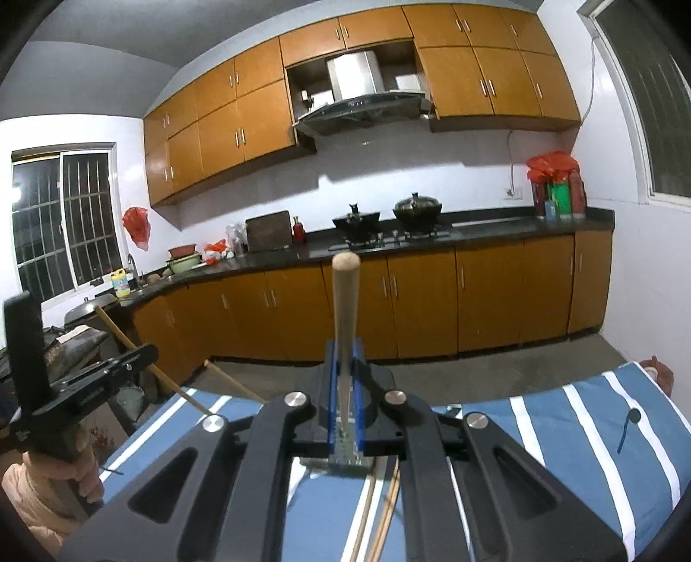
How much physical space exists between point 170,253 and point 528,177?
3083 millimetres

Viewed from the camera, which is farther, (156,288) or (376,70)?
(156,288)

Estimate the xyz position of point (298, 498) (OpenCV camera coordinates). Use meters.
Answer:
(-0.070, 0.332, 0.302)

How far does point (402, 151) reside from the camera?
172.5 centimetres

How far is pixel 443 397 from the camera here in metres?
1.241

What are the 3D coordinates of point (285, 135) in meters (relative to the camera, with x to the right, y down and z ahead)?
(-0.383, -0.957, 1.524)

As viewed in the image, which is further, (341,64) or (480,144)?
(480,144)

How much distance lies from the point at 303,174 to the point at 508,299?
5.567 feet

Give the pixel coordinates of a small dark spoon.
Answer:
(634, 414)

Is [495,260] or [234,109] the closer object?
[495,260]

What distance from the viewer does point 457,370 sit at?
4.667 feet

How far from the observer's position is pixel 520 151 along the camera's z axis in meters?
1.486

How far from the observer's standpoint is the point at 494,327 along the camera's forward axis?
1392 millimetres

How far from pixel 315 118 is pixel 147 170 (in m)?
1.788

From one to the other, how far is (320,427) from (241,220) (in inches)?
93.64

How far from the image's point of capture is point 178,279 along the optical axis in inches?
71.31

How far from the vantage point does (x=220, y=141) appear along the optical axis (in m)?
1.629

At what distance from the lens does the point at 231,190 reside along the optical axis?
213.7 cm
